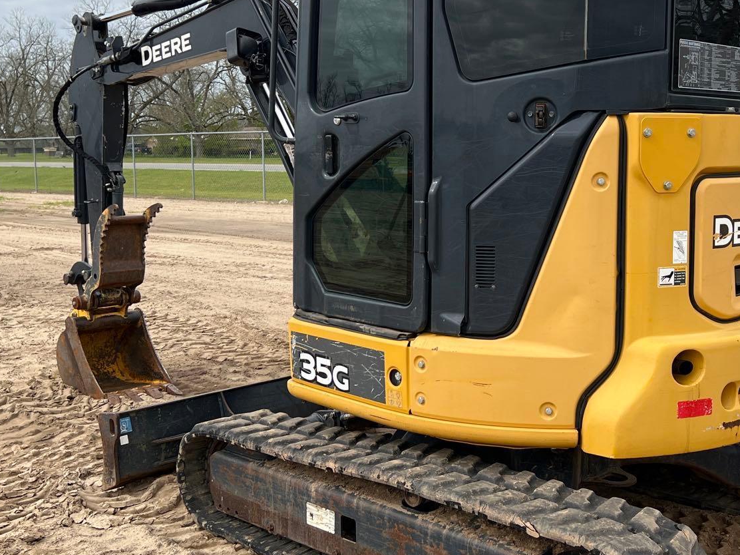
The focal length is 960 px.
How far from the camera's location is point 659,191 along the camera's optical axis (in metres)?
3.25

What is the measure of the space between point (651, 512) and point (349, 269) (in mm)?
1565

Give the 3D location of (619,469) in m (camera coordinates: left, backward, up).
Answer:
(-1.10, -4.19, -0.84)

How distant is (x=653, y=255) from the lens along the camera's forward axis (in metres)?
3.27

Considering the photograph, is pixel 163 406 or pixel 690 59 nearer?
pixel 690 59

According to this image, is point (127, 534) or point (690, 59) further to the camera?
point (127, 534)

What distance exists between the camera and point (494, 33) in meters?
3.43

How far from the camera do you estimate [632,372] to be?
330 cm

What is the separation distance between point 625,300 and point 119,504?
2.94 metres

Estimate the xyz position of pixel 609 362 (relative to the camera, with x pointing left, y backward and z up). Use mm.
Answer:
(-844, -3357, -299)

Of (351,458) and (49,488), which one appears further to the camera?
(49,488)

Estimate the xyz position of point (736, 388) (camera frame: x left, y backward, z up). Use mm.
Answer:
(-1349, -3479, -409)

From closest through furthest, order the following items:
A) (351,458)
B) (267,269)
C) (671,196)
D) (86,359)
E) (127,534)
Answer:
(671,196)
(351,458)
(127,534)
(86,359)
(267,269)

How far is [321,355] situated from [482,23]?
1.56 meters

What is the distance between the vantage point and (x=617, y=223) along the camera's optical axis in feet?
10.8

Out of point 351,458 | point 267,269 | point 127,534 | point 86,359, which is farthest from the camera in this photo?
point 267,269

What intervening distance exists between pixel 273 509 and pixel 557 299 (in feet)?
5.53

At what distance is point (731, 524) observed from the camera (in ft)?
14.8

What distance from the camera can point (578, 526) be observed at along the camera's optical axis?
314cm

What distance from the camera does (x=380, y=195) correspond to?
3.86m

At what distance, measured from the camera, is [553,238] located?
3.40m

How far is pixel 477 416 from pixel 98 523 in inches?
87.5

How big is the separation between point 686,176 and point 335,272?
1.55m
